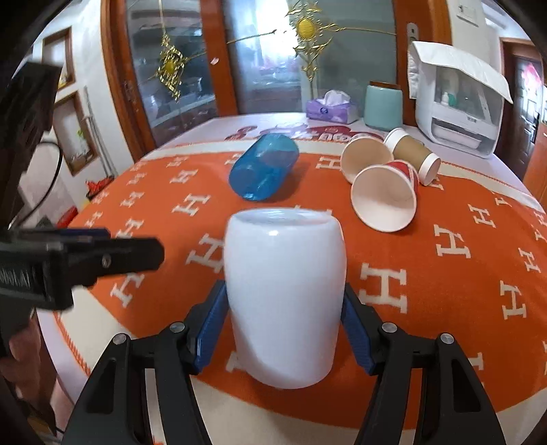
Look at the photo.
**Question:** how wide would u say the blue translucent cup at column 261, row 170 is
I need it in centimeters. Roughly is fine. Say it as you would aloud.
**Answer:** six centimetres

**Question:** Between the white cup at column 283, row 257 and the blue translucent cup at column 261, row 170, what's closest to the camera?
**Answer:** the white cup

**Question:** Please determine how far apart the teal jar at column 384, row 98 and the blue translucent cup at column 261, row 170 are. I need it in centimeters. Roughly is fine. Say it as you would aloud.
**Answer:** forty-four centimetres

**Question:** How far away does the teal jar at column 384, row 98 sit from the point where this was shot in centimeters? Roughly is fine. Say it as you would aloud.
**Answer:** forty-two centimetres

